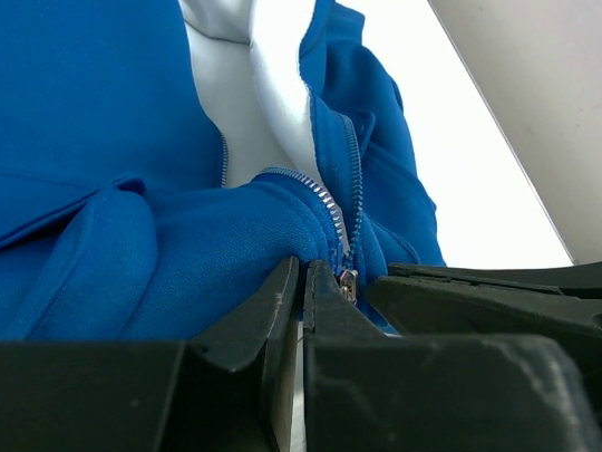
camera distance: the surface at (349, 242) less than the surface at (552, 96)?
yes

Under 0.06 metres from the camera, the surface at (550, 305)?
no

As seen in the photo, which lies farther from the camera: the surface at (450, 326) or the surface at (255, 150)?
surface at (255, 150)

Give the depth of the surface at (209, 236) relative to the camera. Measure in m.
0.155

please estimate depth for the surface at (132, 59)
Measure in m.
0.295

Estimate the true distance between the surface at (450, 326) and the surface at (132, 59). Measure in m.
0.263

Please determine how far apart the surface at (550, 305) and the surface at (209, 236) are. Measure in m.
0.120

